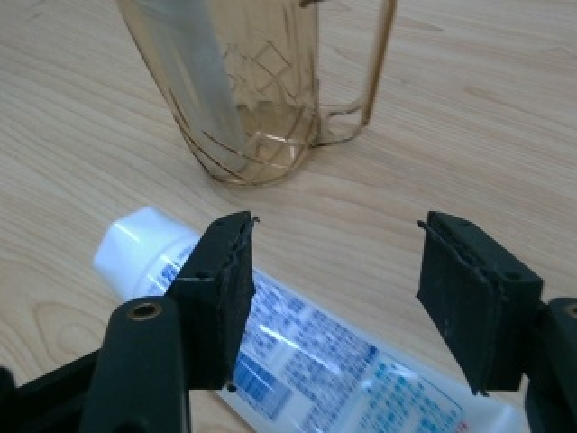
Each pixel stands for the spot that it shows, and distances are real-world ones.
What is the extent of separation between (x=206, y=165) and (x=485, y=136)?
5.83 inches

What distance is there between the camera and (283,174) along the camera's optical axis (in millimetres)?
203

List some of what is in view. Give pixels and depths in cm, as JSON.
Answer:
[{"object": "mug", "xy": [251, 82], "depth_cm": 15.7}, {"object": "tube", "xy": [320, 356], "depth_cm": 12.5}]

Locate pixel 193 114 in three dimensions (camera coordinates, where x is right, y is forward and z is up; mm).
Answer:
(-40, 168, 43)

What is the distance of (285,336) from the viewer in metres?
0.128

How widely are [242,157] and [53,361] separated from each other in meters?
0.118

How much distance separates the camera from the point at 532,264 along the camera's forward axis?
0.528 ft

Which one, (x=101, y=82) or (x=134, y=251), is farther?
(x=101, y=82)

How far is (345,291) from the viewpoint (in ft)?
0.543

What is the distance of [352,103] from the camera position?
8.38 inches

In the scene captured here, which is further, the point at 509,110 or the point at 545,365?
the point at 509,110

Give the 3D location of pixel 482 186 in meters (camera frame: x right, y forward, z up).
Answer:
(0.095, 0.187, 0.014)

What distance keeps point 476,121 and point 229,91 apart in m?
0.138

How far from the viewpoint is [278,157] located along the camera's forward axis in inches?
7.62

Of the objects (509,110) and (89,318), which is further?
(509,110)

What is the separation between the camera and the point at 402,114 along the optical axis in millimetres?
222

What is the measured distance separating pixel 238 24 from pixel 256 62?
16 millimetres

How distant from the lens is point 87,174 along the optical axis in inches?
8.89
